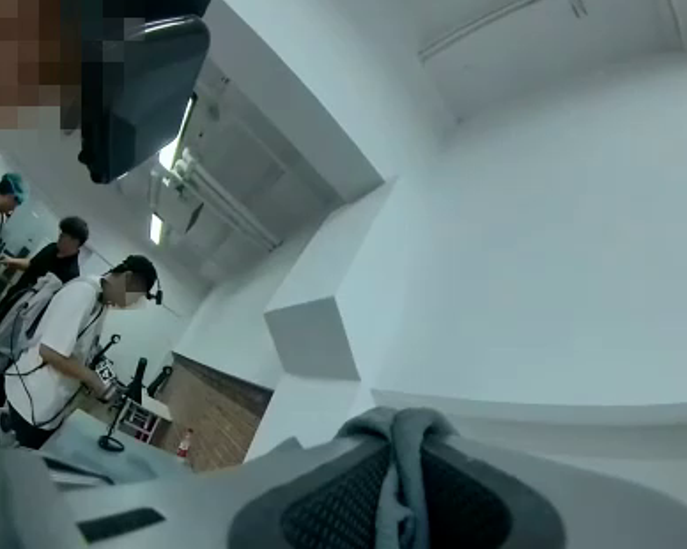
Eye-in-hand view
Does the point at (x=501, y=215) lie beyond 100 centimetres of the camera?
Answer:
no
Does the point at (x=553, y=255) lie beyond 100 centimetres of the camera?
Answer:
no
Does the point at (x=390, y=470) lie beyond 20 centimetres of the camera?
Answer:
no
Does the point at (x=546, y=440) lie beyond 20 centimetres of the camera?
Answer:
yes
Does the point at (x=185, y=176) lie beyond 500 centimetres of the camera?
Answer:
no
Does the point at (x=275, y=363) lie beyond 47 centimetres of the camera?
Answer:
yes
